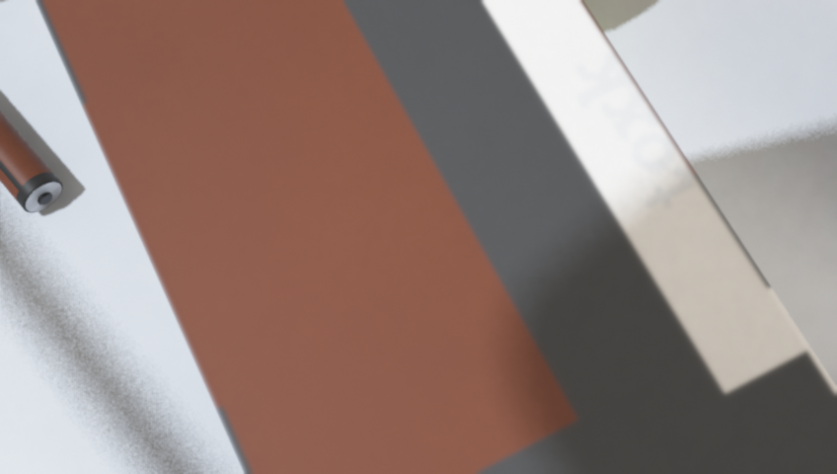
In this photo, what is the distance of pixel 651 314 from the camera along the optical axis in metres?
0.12

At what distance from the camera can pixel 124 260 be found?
0.34 metres

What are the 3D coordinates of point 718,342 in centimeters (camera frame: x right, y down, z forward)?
(3.2, 1.1, 11.6)

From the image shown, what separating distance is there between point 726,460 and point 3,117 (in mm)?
299

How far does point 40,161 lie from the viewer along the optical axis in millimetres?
346

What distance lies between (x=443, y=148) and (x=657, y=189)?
0.96 inches

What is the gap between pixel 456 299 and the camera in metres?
0.12

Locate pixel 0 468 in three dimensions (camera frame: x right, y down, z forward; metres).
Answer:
(-0.124, 0.068, 0.322)

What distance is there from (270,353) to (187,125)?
0.095 ft

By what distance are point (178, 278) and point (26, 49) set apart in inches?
11.20

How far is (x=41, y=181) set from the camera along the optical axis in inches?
13.39

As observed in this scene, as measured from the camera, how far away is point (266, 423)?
0.11 m

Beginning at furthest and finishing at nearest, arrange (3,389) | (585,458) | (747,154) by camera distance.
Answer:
(747,154), (3,389), (585,458)

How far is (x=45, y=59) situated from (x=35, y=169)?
1.95 inches

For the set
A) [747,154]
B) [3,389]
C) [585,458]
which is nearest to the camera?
[585,458]

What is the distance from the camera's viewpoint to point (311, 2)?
5.16 inches

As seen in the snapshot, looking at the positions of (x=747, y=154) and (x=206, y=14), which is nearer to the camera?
(x=206, y=14)

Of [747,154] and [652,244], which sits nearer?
[652,244]

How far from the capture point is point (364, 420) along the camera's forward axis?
0.11m

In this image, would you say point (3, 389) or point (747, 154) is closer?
point (3, 389)

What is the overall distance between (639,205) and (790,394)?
0.084ft

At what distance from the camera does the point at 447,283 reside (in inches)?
4.65

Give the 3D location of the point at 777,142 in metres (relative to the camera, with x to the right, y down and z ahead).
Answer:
(0.118, -0.031, 0.357)
